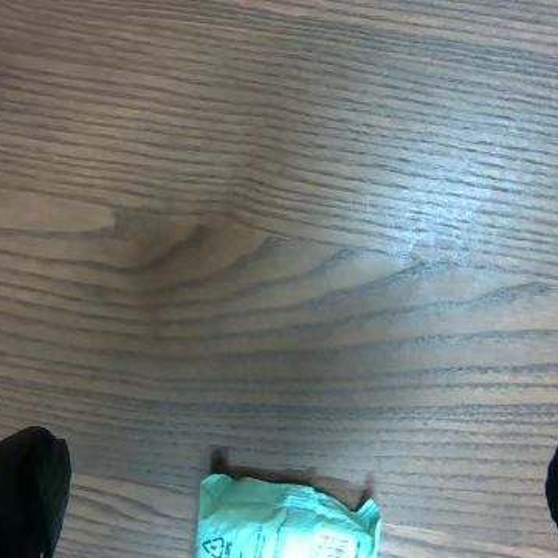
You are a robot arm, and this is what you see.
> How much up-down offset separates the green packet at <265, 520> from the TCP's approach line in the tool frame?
Down by 11.0 cm.
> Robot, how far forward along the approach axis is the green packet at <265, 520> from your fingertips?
About 7.3 cm.
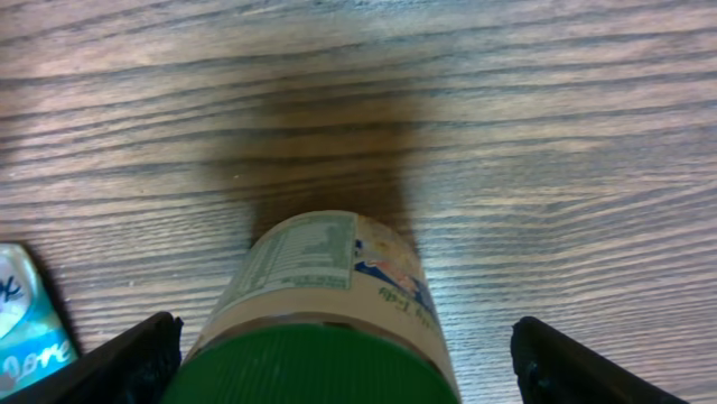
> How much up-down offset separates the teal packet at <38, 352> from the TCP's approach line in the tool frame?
Down by 3.3 cm.
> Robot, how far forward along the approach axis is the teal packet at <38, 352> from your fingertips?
About 2.3 cm.
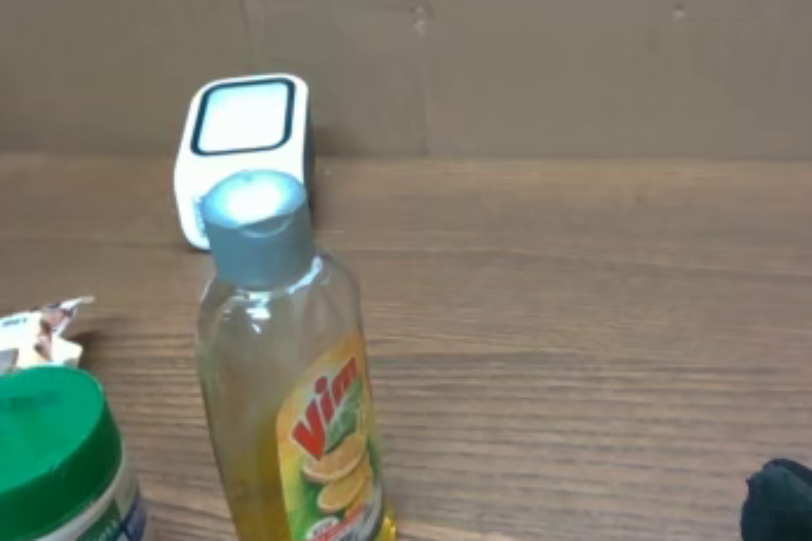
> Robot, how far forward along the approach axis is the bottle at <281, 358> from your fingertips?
About 11.5 cm.
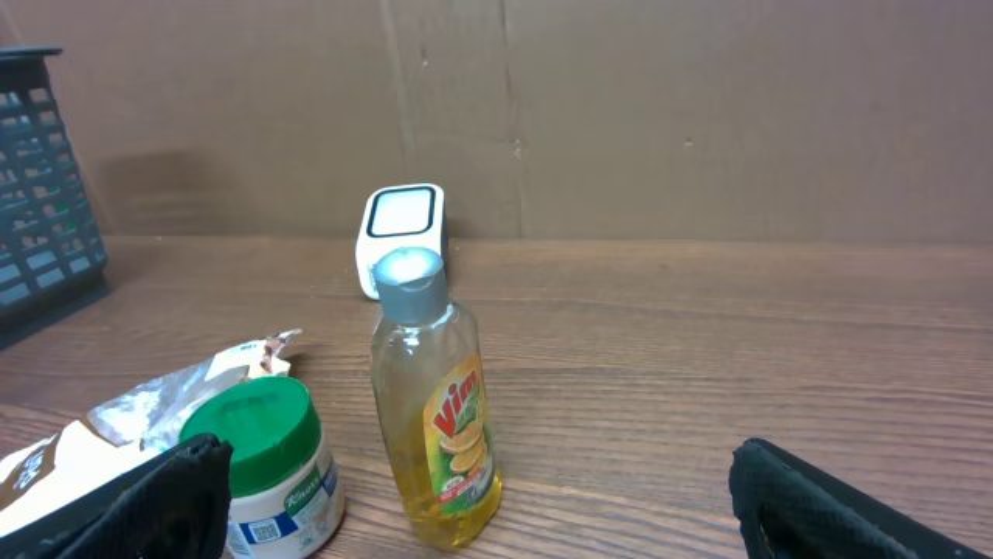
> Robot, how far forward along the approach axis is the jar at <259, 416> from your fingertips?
About 13.4 cm.
